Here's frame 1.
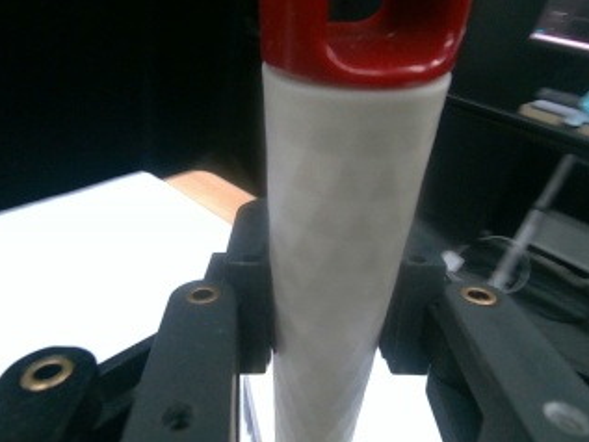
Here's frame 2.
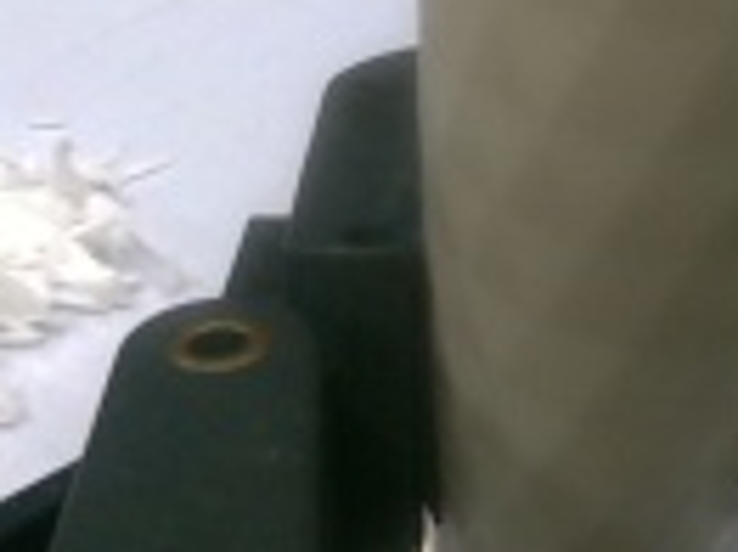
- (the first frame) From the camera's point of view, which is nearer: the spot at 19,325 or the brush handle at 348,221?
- Comparing the spot at 19,325 with the brush handle at 348,221, the nearer to the camera is the brush handle at 348,221.
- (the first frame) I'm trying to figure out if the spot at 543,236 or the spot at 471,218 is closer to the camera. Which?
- Of the spot at 543,236 and the spot at 471,218, the camera is closer to the spot at 543,236.
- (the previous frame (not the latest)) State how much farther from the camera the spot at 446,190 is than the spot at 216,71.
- With the spot at 216,71 set to zero depth, the spot at 446,190 sits at 1.2 ft.
